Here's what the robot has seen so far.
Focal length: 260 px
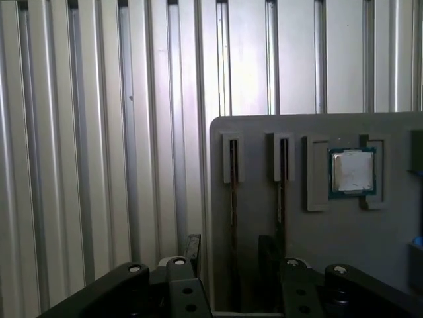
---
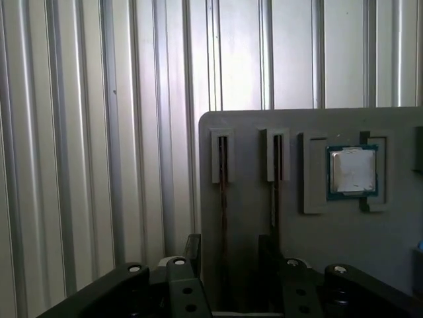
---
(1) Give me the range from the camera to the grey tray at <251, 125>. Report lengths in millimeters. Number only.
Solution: 191
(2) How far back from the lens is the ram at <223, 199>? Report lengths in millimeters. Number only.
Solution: 192
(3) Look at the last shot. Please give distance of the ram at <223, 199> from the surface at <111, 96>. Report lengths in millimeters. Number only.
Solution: 114
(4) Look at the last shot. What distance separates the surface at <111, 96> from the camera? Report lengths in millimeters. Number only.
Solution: 197
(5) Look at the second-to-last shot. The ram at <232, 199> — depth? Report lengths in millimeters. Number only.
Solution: 207
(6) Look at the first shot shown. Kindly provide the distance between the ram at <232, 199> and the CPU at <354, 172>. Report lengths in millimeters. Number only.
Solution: 94
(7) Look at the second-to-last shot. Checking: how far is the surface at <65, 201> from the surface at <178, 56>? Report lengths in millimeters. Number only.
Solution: 151
